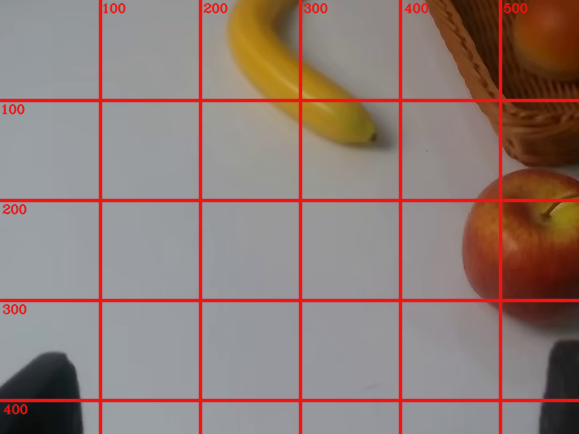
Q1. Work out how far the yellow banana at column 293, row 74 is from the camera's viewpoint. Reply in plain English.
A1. It's roughly 50.7 cm from the lens.

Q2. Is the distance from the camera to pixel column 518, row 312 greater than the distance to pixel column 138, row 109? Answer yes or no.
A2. No

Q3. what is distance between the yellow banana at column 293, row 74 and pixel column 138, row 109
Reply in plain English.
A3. Straight line: 12.2 cm.

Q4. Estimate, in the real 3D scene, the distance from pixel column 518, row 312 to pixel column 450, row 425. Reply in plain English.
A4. I'd say 7.1 cm.

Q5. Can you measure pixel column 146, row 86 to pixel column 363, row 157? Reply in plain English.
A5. The distance is about 18.1 cm.

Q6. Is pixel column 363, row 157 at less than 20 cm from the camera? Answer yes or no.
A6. No

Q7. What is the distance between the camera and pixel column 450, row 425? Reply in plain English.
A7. 38.5 cm from the camera.

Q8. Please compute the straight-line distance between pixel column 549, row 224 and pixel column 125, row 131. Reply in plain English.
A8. Around 30.2 cm.

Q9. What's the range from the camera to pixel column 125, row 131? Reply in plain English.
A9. Maybe 52.6 cm.

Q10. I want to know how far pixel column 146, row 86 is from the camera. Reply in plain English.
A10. The depth is 55.4 cm.

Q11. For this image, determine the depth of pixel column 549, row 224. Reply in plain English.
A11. It's 38.0 cm away.

